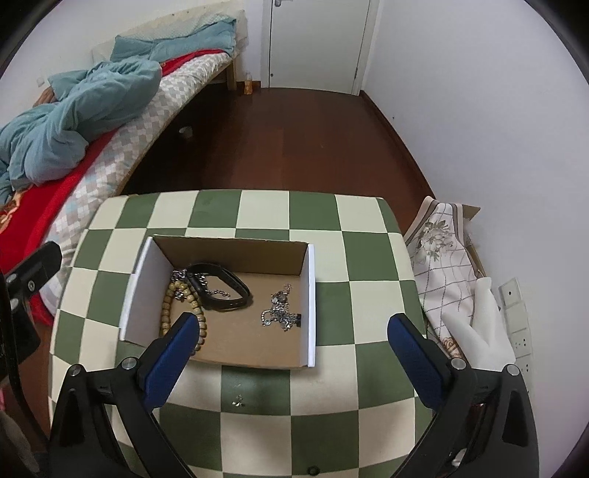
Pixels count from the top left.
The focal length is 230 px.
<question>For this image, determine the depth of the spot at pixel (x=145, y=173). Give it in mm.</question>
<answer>1029 millimetres</answer>
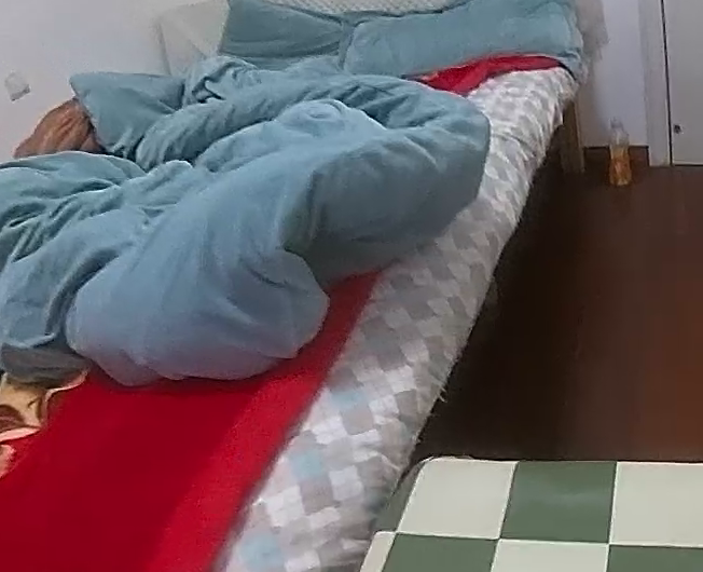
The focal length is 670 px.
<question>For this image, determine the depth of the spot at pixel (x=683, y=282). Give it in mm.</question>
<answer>1456 millimetres</answer>
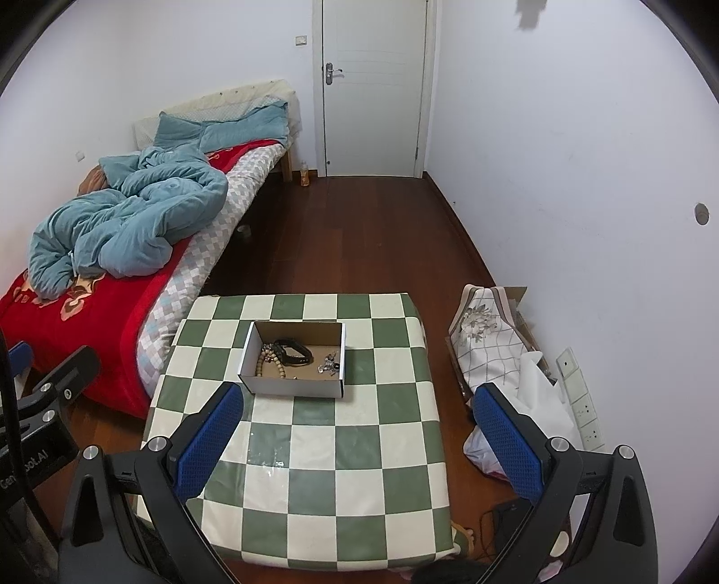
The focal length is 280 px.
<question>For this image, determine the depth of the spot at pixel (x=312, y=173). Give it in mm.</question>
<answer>2267 millimetres</answer>
